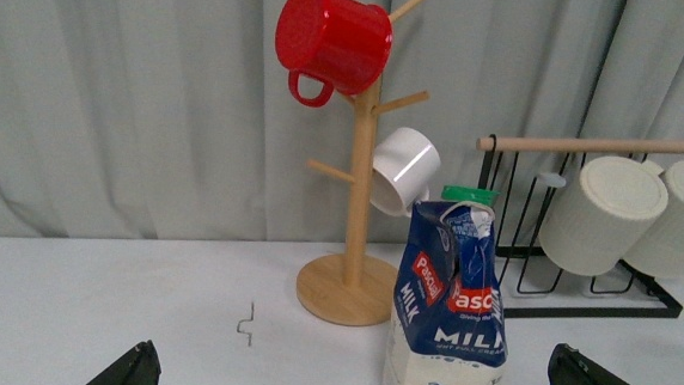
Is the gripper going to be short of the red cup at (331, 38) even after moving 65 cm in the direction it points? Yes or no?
no
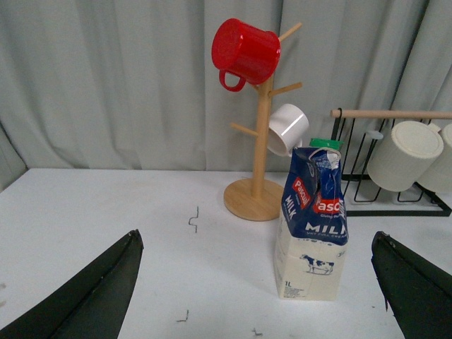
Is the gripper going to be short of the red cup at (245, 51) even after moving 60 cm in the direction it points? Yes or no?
no
